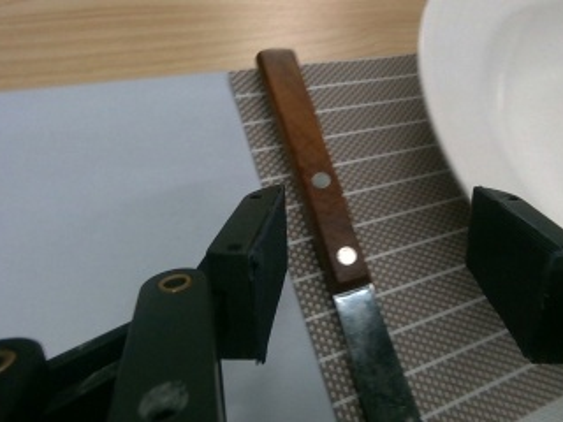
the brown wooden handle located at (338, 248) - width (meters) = 0.013
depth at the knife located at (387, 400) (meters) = 0.113
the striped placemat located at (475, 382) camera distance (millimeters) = 122
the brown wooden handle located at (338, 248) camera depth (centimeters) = 12.2
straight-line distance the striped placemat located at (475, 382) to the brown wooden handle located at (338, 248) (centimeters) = 6.2
